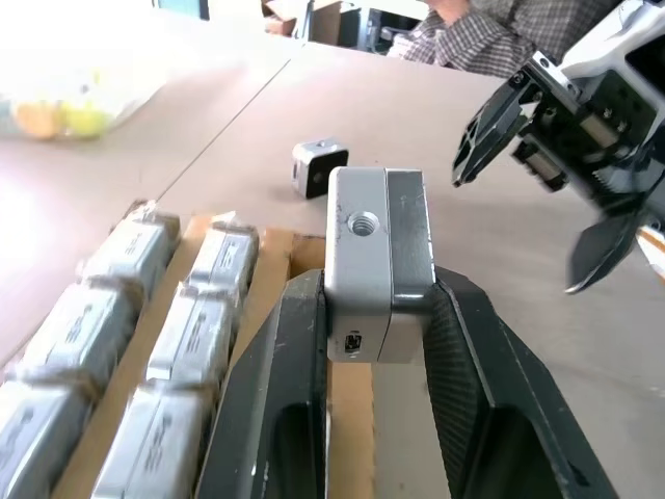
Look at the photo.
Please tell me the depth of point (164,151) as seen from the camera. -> 355 millimeters
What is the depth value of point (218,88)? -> 462 millimeters
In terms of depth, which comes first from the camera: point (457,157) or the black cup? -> Not in frame
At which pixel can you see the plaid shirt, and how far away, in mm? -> (488,31), 833 millimeters
